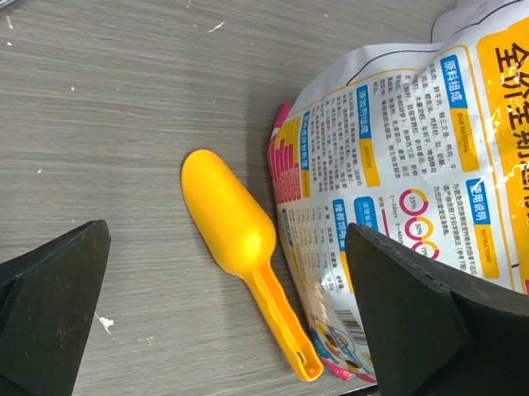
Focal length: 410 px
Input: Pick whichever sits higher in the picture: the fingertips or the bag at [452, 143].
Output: The bag at [452, 143] is higher in the picture.
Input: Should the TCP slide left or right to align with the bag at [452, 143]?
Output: From what I can see, right.
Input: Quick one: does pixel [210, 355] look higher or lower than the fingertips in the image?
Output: Pixel [210, 355] is lower in the image.
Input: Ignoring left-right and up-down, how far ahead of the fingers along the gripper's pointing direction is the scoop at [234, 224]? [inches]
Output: It's 4.4 inches.
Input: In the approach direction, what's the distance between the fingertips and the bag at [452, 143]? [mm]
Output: That'd be 98 millimetres.
